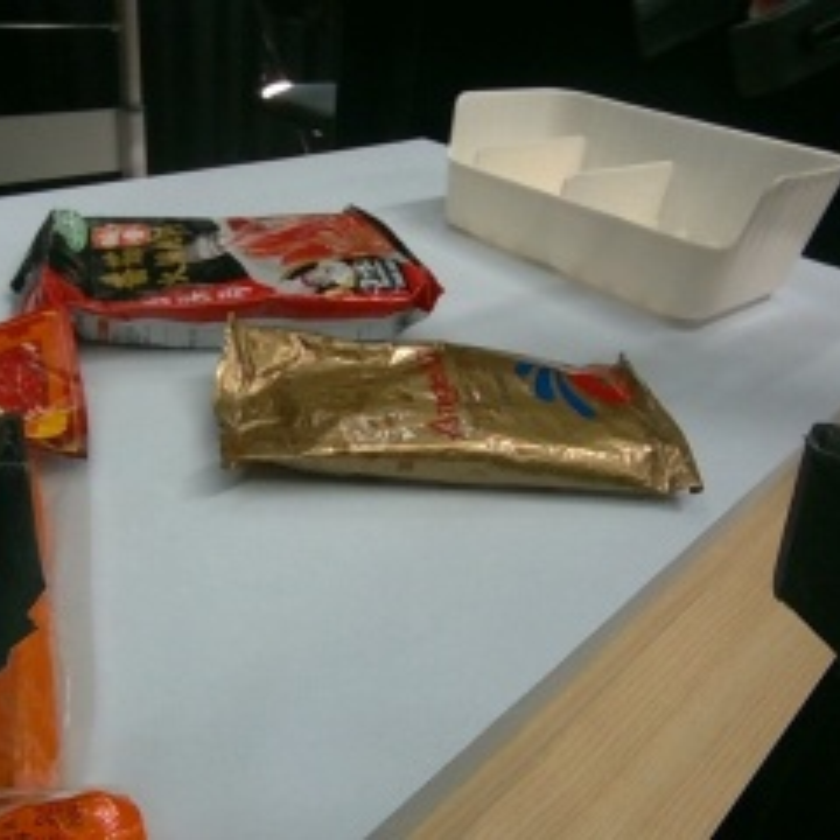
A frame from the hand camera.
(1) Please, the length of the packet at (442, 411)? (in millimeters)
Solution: 192
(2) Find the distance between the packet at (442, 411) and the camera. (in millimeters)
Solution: 298
